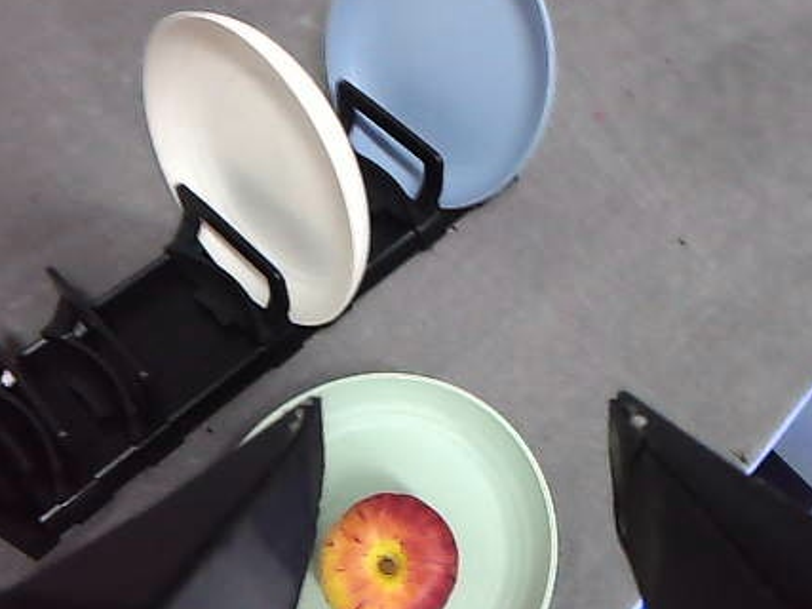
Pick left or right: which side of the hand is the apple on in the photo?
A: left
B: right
A
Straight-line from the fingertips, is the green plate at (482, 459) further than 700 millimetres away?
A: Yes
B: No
B
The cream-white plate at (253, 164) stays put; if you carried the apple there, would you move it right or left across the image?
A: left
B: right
A
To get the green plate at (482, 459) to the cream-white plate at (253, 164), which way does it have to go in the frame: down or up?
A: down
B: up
B
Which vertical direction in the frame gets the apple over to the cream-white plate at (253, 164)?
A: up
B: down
A
